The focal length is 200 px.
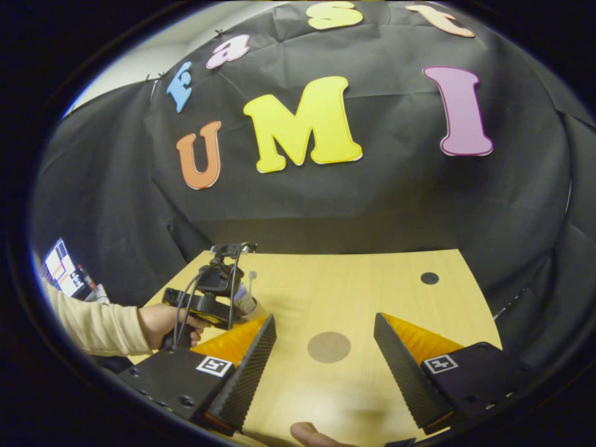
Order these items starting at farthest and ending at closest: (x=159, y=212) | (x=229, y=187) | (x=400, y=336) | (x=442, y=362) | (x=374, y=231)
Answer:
(x=159, y=212) > (x=229, y=187) > (x=374, y=231) > (x=400, y=336) > (x=442, y=362)

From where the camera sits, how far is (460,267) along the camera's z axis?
42.7cm

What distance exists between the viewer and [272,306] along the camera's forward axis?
1.674 feet

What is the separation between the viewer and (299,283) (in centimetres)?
59.0

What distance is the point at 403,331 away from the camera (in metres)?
0.097

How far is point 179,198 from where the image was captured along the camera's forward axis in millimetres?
915

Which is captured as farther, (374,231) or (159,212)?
(159,212)

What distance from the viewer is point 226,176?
0.744m

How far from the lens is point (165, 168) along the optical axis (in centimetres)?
87.7

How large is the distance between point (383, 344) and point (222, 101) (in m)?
0.919

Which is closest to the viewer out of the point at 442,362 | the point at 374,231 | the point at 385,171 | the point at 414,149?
the point at 442,362

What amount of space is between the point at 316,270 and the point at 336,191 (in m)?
0.292

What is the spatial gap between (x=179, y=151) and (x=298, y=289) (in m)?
0.918

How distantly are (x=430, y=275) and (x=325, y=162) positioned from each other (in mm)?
483

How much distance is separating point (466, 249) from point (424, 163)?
35.9cm

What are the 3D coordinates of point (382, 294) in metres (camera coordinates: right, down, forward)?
(0.213, 0.208, 0.448)

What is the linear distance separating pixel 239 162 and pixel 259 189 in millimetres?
144

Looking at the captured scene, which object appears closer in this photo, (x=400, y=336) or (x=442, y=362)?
(x=442, y=362)

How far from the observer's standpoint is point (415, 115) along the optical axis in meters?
0.374

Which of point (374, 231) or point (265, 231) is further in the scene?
point (265, 231)

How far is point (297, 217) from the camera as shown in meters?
0.675

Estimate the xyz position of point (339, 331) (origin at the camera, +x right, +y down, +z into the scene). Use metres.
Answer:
(0.083, 0.271, 0.375)

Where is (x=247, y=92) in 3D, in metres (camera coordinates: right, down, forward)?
(-0.207, -0.540, 0.560)
